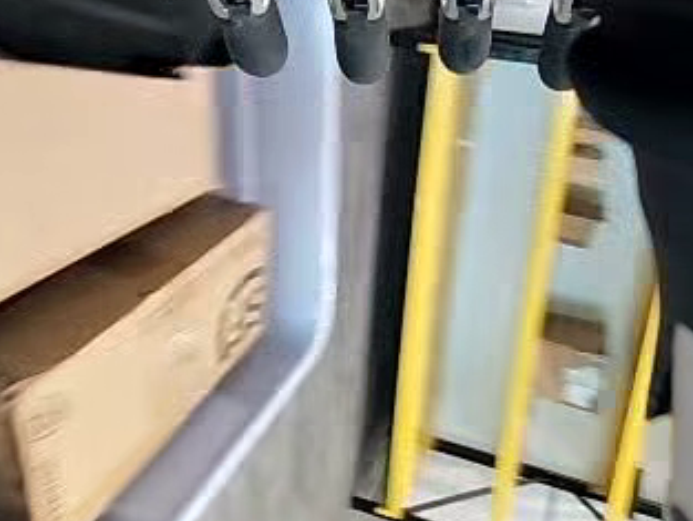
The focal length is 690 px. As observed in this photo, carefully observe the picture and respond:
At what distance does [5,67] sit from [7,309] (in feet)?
0.43

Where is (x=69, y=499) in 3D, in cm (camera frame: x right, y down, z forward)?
(-15.0, 13.0, 40.4)

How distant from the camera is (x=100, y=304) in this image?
1.367 feet

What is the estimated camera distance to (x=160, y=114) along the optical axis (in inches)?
18.00

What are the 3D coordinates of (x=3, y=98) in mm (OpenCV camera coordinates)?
(-166, -80, 349)

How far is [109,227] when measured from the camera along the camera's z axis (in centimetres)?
44.6

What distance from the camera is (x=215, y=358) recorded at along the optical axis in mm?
523

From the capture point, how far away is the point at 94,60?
38.6 cm

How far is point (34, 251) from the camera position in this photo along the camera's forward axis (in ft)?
1.30

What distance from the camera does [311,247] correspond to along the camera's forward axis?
55.9 centimetres

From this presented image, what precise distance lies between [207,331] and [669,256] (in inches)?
18.10

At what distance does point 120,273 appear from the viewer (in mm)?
443

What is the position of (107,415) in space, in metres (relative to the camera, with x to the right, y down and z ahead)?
(-0.136, 0.088, 0.419)

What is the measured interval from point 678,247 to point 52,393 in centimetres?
36.5

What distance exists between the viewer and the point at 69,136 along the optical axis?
1.297ft
